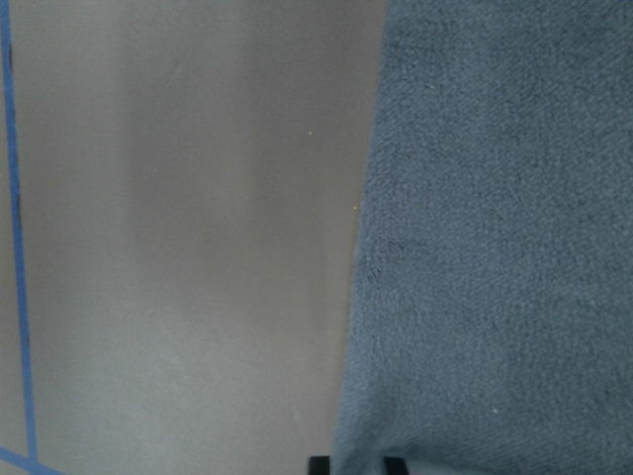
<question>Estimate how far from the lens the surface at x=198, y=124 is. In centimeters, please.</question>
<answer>Along the camera's viewing axis, the surface at x=198, y=124 is 22.1cm out.</answer>
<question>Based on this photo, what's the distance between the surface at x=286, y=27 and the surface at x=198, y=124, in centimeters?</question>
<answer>distance from the surface at x=286, y=27 to the surface at x=198, y=124 is roughly 6.2cm</answer>
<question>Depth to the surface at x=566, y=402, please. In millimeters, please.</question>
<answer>The depth of the surface at x=566, y=402 is 160mm.</answer>
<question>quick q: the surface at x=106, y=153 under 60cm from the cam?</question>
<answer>yes</answer>
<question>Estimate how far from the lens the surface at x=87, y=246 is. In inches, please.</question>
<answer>The distance between the lens and the surface at x=87, y=246 is 10.3in.</answer>
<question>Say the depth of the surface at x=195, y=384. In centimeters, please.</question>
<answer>The depth of the surface at x=195, y=384 is 23.7cm.</answer>
